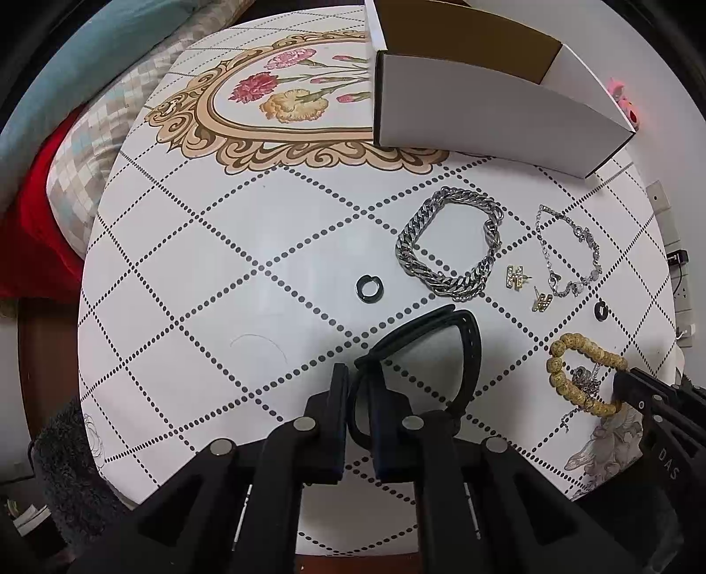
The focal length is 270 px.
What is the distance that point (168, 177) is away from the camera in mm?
155

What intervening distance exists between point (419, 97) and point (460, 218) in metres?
0.07

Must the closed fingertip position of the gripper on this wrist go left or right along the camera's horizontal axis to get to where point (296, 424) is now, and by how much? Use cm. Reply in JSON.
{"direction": "left", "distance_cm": 1.8}

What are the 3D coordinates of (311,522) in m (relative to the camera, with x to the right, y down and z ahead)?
(-0.025, 0.128, 0.116)

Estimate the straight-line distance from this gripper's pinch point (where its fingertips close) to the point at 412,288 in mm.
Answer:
50

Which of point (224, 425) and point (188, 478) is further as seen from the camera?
point (224, 425)

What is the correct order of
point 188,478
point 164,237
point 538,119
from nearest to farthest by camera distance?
point 188,478, point 538,119, point 164,237

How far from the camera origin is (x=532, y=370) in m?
0.13

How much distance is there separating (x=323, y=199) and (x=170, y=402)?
15.3 centimetres

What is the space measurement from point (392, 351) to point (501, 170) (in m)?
0.14

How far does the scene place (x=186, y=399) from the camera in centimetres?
12.9

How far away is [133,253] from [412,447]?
8.16 inches

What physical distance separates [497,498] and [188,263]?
0.18 metres

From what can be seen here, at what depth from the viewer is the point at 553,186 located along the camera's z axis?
0.474ft

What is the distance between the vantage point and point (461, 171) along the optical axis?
0.15 m

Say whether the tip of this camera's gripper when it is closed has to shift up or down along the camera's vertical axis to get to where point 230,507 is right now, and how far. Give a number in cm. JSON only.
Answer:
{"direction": "down", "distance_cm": 2.1}

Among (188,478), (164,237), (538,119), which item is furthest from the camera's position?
(164,237)

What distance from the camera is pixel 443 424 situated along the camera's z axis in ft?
0.25

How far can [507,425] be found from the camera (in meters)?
0.12

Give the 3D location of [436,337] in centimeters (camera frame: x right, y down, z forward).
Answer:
(4.1, 1.9, 13.1)

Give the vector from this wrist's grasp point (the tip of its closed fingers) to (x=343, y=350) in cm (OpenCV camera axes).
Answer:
(-0.5, -1.0, 0.1)

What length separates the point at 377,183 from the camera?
0.479 feet

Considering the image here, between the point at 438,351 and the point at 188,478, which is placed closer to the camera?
the point at 188,478

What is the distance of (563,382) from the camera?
0.401 feet

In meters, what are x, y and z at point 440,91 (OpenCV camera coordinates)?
(0.042, -0.104, 0.101)

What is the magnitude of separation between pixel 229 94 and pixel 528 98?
22.8 cm

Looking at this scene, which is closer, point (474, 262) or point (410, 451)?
point (410, 451)
